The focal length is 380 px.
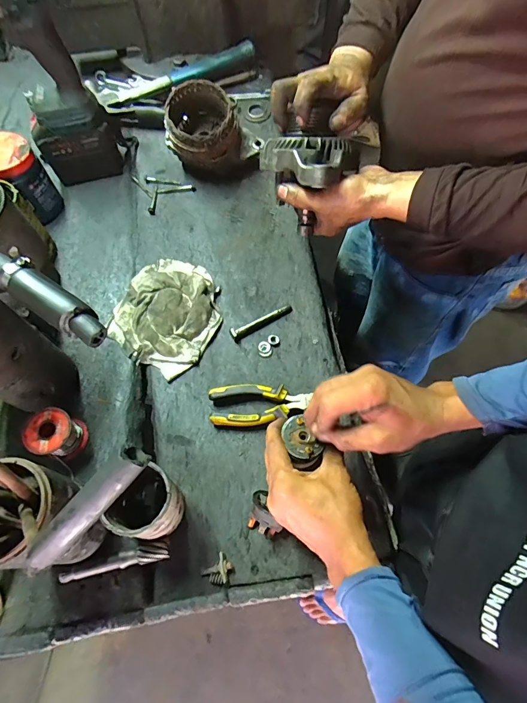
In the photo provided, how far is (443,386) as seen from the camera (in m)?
0.387

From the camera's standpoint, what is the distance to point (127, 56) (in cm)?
79.2

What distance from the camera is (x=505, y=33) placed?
13.68 inches

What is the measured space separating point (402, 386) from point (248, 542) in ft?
0.841

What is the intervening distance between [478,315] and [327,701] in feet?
3.538

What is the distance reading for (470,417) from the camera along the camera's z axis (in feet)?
1.181

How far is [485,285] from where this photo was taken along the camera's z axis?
58.7cm

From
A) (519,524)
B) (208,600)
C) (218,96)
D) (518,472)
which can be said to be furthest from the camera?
(218,96)

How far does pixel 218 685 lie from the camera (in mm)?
1046

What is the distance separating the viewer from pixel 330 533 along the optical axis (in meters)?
0.355

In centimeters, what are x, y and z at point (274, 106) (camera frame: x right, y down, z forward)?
(1.4, -30.4, 47.2)

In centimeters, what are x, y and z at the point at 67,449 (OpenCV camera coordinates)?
(-24.6, 12.3, 47.8)

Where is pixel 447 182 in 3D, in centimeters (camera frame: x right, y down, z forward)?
(19.4, -17.8, 40.2)

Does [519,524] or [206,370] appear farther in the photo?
[206,370]

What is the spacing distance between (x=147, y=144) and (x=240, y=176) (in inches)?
8.47

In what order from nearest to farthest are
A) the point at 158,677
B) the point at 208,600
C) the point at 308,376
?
the point at 208,600 → the point at 308,376 → the point at 158,677

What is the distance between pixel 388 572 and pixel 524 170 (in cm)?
40.0

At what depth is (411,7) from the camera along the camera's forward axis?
0.506m

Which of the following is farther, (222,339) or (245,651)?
(245,651)

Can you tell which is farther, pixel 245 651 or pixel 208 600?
pixel 245 651

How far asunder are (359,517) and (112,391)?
14.02 inches

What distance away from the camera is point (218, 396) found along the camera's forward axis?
1.657ft

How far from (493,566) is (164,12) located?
964 mm
